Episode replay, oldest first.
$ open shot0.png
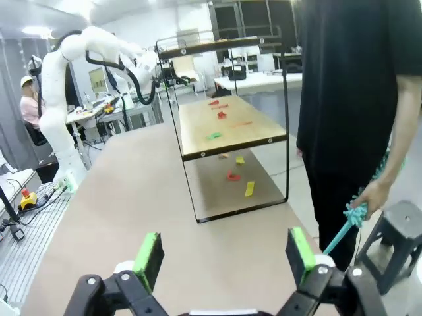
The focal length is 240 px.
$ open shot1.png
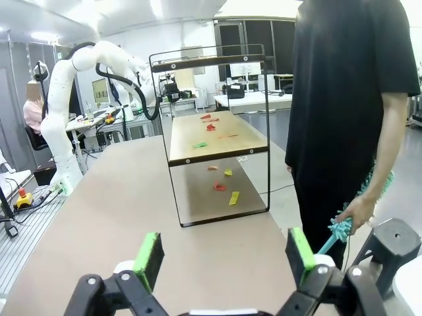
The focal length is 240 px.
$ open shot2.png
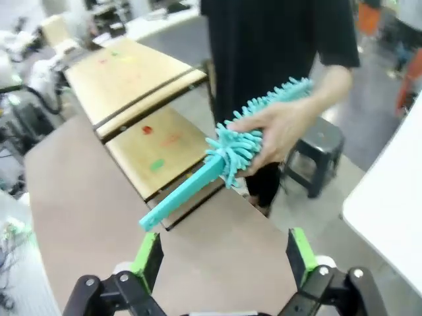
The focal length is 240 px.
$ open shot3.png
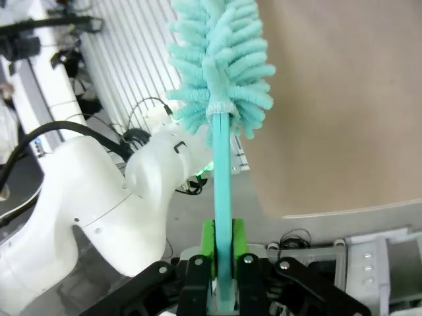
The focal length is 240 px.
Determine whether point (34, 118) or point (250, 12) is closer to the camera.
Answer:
point (250, 12)
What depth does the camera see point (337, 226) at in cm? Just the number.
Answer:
122.9
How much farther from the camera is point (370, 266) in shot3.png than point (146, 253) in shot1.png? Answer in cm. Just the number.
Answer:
81.1
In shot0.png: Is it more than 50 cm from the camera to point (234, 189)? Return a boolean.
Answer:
True
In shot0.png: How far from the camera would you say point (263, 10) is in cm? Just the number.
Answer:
463.1
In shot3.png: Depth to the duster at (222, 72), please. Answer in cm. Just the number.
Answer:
12.4
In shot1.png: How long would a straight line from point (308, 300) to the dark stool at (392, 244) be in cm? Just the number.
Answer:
119.8
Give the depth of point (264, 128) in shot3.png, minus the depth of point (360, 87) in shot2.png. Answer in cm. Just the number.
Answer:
-144.7
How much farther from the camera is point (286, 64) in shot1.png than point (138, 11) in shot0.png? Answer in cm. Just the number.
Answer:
135.9
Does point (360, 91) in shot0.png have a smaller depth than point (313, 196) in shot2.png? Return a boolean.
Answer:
True
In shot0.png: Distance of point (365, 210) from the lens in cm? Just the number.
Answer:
53.3
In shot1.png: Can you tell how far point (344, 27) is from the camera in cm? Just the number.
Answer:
43.2
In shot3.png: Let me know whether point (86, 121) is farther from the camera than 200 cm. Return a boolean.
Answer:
False
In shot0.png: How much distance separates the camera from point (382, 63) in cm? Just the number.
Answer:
39.2
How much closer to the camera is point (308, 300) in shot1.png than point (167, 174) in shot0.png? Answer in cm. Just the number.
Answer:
66.5
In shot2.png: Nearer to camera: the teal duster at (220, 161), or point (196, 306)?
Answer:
teal duster at (220, 161)
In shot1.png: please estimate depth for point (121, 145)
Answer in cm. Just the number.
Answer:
126.7
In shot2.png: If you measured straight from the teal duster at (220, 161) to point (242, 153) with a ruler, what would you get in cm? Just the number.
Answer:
3.2
